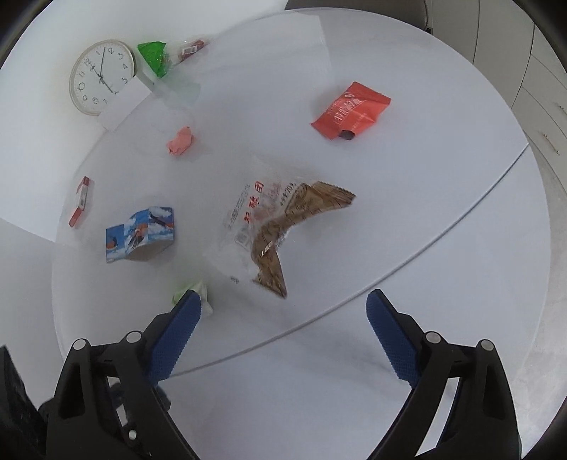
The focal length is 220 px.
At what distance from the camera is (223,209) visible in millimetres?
217

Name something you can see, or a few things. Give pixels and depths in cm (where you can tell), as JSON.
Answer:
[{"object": "wall clock", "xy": [102, 77]}, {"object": "round white table", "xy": [408, 177], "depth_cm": 16.5}, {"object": "crumpled pink paper", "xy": [181, 141], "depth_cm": 25.9}, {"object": "green plastic wrapper", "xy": [152, 57]}, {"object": "red snack packet", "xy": [351, 110], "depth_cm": 17.8}, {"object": "clear-and-brown snack bag", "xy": [269, 234]}]

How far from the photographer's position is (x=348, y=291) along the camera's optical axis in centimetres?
15.5

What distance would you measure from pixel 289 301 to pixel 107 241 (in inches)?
9.37

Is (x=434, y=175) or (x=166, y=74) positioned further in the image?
(x=166, y=74)

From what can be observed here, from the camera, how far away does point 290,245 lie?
181 mm

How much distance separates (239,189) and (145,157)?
0.24 meters

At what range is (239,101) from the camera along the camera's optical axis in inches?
10.74

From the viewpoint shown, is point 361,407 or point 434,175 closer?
point 361,407

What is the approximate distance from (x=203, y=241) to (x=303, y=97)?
0.21m

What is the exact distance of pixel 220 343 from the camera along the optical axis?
0.17m

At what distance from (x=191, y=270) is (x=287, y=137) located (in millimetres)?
172

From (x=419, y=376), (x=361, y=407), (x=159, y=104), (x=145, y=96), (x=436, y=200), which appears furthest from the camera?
(x=145, y=96)

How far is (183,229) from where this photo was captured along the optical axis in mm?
228

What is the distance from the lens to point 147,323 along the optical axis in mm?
208

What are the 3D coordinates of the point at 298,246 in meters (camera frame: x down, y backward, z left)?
(0.011, -0.179, -0.013)

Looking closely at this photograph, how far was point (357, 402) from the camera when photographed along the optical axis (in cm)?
12.4

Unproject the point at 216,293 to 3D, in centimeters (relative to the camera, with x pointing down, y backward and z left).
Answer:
(5.6, -19.1, 6.2)
